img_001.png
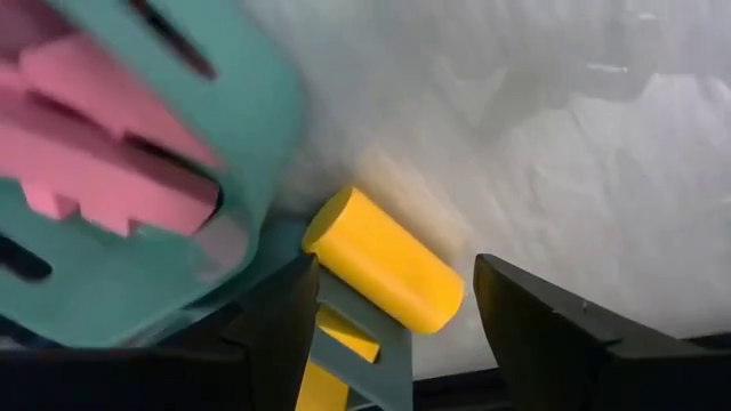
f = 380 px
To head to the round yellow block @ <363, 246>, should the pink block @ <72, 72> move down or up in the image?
down
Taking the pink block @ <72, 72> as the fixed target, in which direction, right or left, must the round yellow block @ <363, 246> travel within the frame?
left
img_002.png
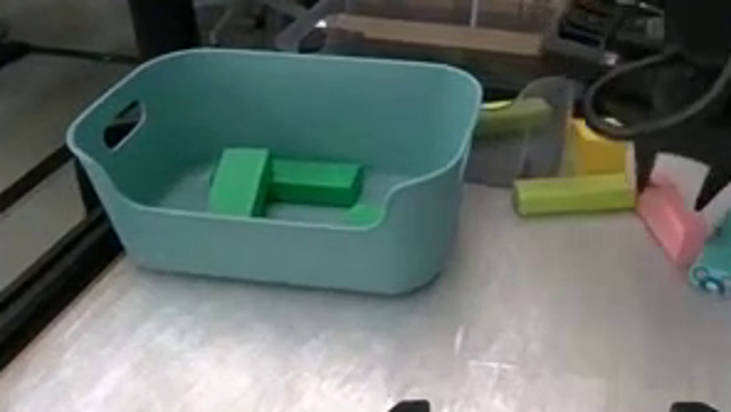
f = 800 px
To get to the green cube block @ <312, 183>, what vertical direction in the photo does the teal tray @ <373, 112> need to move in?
down
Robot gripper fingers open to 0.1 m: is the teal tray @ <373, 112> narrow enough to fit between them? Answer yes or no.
no
